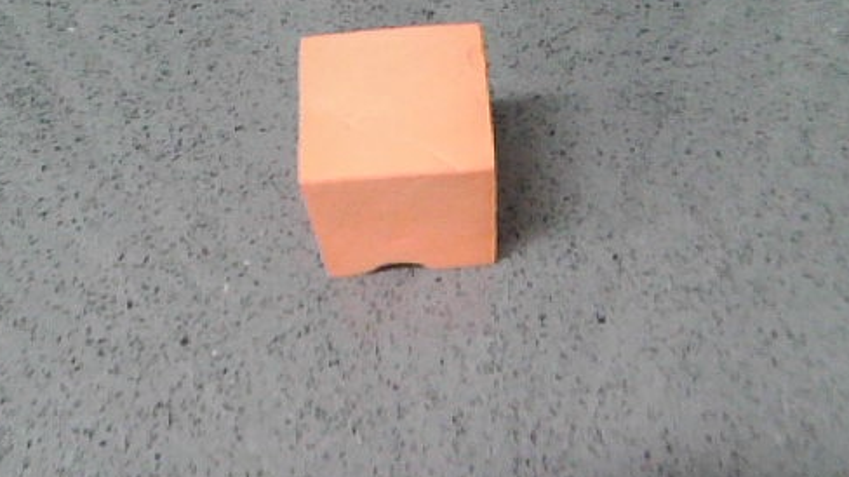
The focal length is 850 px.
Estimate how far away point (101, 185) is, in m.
0.343
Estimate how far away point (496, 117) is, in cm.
34.7
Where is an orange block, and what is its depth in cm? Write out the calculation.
Location: (397, 162)
Edge pixels: (386, 30), (404, 261)
Size in the image = sqrt((404 - 386)**2 + (261 - 30)**2) = 232 px
Physical size ~ 7.8 cm
Distance = focal length * physical size / size in the image = 850 * 7.8 / 232 = 28.6 cm
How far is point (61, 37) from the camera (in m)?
0.380
